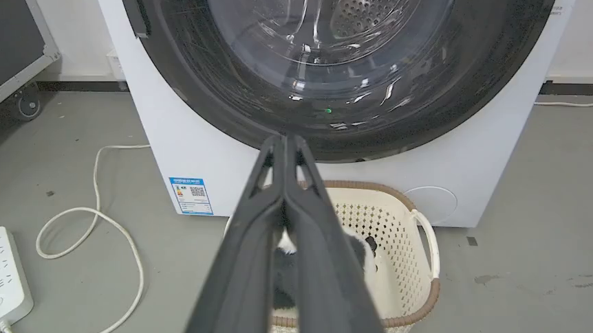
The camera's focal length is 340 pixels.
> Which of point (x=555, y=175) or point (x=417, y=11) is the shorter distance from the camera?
Point (x=417, y=11)
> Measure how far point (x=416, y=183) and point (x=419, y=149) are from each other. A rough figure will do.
Around 3 inches
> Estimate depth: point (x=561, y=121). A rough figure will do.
Around 37 inches
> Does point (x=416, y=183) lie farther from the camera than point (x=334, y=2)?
Yep
